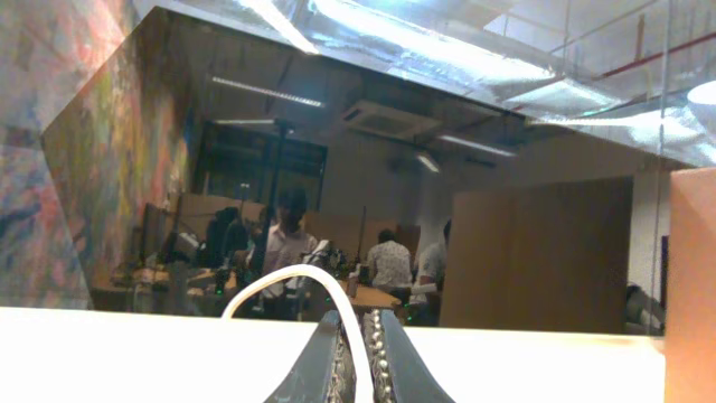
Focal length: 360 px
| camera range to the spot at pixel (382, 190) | 73 cm |
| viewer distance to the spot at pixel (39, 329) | 43 cm |
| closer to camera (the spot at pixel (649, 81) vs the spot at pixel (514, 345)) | the spot at pixel (514, 345) |
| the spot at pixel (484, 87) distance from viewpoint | 273 cm |
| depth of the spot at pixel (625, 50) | 278 cm |
